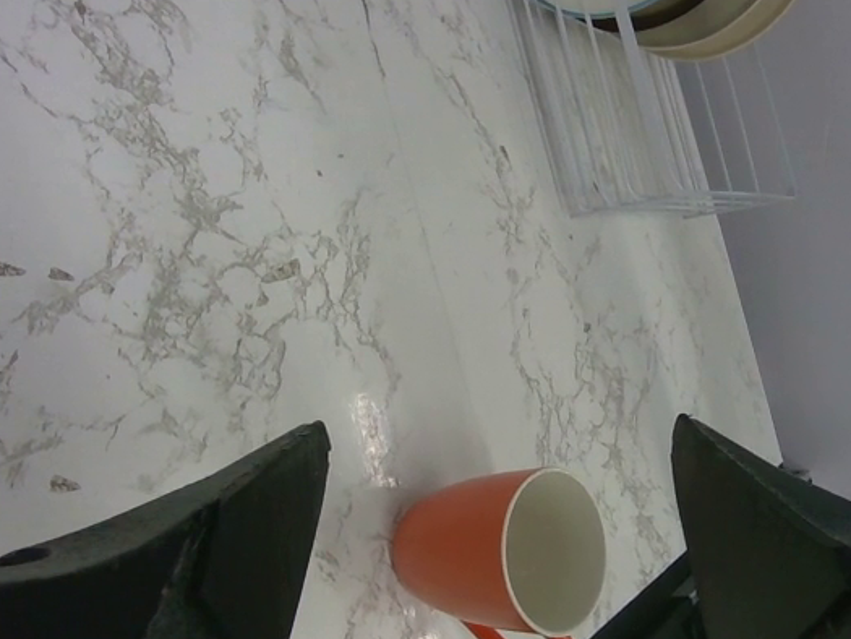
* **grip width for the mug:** 4.0 in
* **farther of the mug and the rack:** the rack
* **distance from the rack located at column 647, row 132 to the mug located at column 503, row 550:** 22.5 in
